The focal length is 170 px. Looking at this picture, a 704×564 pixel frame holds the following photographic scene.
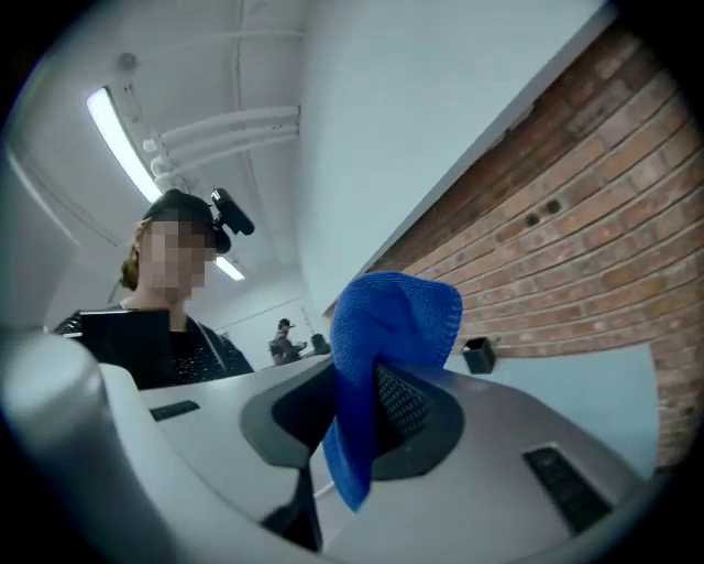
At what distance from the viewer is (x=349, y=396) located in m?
0.088

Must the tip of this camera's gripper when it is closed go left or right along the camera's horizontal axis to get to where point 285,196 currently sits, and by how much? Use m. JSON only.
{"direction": "left", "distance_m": 1.043}

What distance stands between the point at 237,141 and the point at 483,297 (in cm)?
206.1

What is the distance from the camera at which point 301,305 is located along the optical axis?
178.74 inches

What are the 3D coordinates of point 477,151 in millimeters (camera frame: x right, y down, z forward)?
(333, -333, 320)

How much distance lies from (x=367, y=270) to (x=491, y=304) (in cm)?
90.9

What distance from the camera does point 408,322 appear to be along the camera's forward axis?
0.096 meters

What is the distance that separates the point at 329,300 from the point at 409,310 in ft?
7.744

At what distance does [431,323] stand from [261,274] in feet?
16.909

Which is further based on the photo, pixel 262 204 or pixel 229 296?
pixel 229 296

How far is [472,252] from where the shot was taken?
53.0cm

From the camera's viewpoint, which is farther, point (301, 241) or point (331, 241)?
point (301, 241)

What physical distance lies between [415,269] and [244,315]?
189.03 inches

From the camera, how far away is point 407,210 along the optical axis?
22.39 inches

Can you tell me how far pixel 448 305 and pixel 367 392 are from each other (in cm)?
7.2

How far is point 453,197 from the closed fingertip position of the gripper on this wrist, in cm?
64.3

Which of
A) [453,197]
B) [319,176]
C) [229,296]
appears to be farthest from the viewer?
[229,296]

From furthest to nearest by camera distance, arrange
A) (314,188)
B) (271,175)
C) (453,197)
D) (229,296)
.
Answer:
(229,296) → (271,175) → (314,188) → (453,197)

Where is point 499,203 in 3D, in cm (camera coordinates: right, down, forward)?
(44.4, -22.0, 38.4)

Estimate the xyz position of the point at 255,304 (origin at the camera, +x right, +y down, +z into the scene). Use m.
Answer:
(-2.746, 0.808, 4.236)

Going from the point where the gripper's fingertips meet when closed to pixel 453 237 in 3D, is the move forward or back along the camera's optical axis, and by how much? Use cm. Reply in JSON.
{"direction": "forward", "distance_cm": 47.2}

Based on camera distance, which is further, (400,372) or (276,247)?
(276,247)

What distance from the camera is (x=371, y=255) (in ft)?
2.993

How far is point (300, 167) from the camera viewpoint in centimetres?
146.8

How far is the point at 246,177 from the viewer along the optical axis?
1.856 meters

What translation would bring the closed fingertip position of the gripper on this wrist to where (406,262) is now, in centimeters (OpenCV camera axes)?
(29.6, -12.5, 77.8)

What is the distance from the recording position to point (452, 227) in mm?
567
